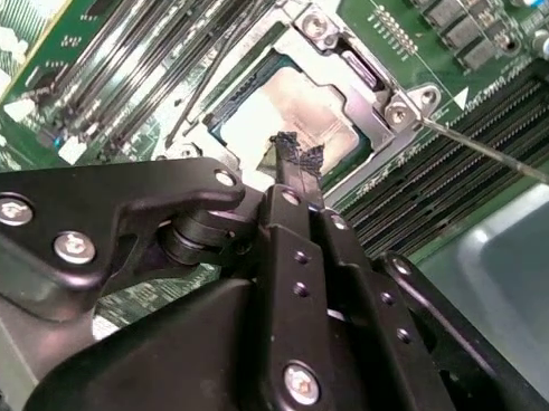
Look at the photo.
If I'm looking through this camera, how far away is the point at (527, 365) (mm)? Leave out the unit. 149
If I'm looking through this camera, how far away is the point at (95, 77) (mm)? Leave out the unit. 164
If I'm looking through this camera, how far away is the point at (454, 177) (mm)? Leave out the unit. 189
If I'm looking through this camera, how far away is the point at (293, 162) (mm)? Leave out the unit. 151
If I'm looking through this camera, how far away is the cpu @ (282, 101) (mm)? Leave out the unit. 165
